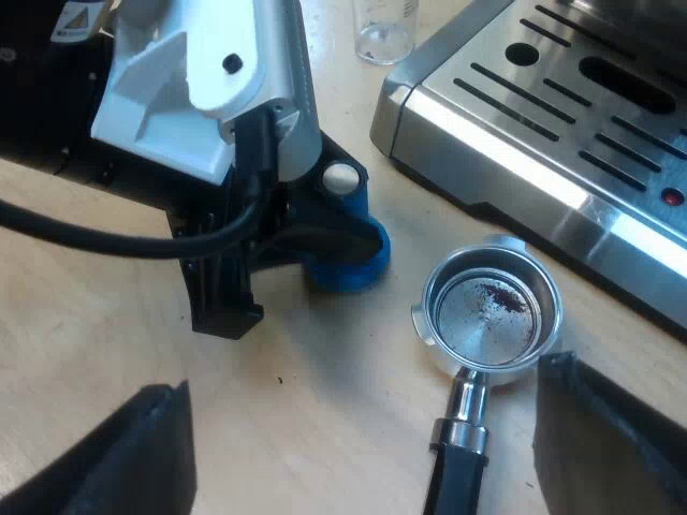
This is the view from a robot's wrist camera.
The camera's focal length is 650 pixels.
What depth would a depth sensor at the camera report for the tamper at x=351, y=278? Round it.
Answer:
35 cm
What depth would a depth sensor at the camera report for pixel x=649, y=158? Round it.
Answer:
33 cm
What depth would a depth sensor at the camera report for the metal holder at x=492, y=306? Round it.
Answer:
30 cm
